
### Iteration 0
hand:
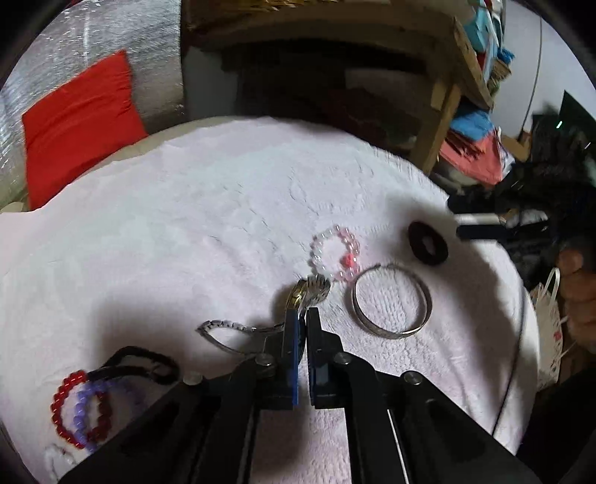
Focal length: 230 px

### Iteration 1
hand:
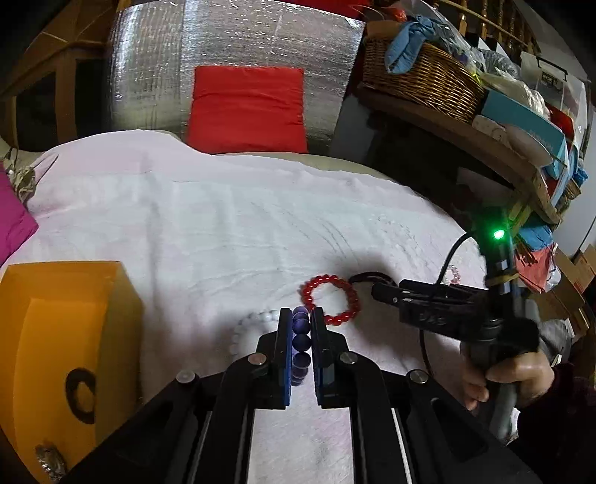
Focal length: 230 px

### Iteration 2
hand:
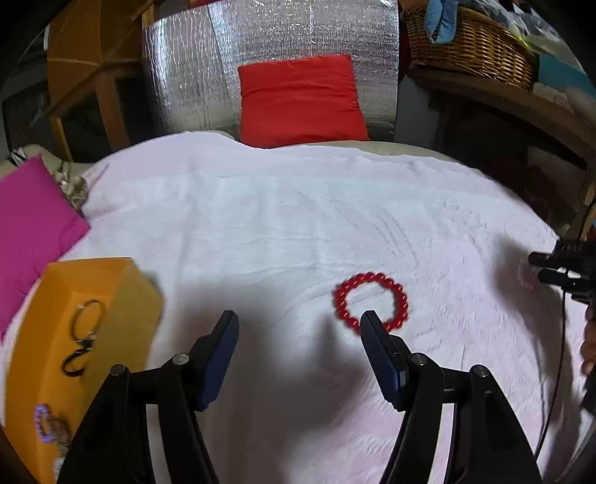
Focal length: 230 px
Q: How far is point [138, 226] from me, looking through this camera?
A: Roughly 311 millimetres.
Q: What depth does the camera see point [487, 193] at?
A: 313 millimetres, roughly.
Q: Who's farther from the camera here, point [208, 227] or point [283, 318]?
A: The more distant is point [208, 227].
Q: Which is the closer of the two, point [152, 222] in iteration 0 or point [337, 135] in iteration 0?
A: Point [152, 222] in iteration 0, by the look of it.
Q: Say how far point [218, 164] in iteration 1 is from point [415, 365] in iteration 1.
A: Around 496 millimetres, point to point.
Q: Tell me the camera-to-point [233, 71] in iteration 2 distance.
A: Point [233, 71] in iteration 2 sits about 628 millimetres away.
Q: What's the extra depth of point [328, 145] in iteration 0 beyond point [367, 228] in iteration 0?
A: Around 114 millimetres, I think.
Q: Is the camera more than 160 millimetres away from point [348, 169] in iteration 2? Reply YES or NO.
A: YES.
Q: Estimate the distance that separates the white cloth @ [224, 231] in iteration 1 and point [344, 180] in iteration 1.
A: Straight line: 309 millimetres.
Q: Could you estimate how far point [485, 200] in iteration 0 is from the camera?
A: 120 millimetres, roughly.
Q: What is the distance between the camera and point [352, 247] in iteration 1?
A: It's roughly 309 millimetres from the lens.
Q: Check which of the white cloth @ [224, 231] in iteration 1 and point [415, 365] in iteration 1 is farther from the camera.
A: The white cloth @ [224, 231] in iteration 1 is the farther one.
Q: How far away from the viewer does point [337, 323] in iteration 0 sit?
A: It's 147 millimetres away.
